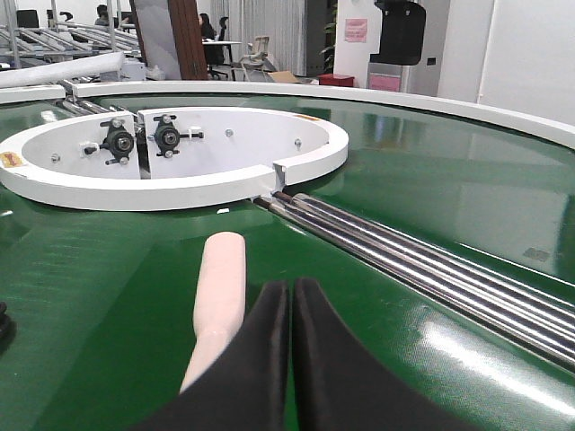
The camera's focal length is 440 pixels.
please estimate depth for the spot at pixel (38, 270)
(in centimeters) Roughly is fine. 47 cm
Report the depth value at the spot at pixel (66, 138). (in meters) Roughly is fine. 0.91 m
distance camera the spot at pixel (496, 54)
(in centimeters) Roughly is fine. 324 cm
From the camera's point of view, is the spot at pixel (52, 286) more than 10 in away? yep
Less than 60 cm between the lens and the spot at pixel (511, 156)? nope
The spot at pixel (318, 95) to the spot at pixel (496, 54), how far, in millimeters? 2271 mm
